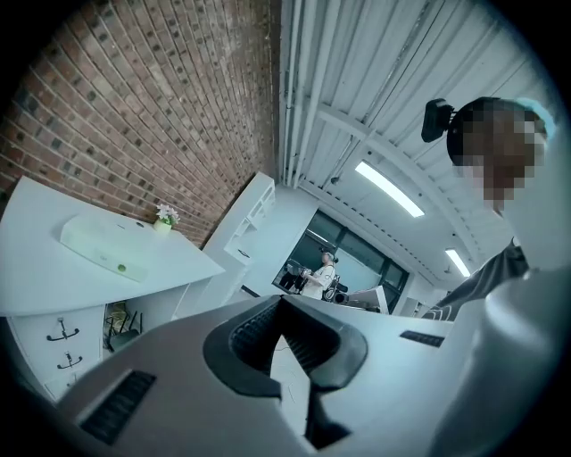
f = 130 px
Question: Which is nearer to the camera, would you say: the spot at pixel (303, 111) or the spot at pixel (356, 302)?
Answer: The spot at pixel (356, 302)

Question: distance from camera to the spot at pixel (306, 160) in cm? No need to be exact.
Answer: 245 centimeters

Question: The spot at pixel (258, 164) or the spot at pixel (277, 279), farther from camera?
Answer: The spot at pixel (277, 279)

Question: Which one's nearer, the spot at pixel (399, 164) or the spot at pixel (266, 168)?
Answer: The spot at pixel (399, 164)

Question: How far from the spot at pixel (258, 164) is the spot at pixel (266, 168) in cm? No need to be exact.
Answer: 33 centimeters

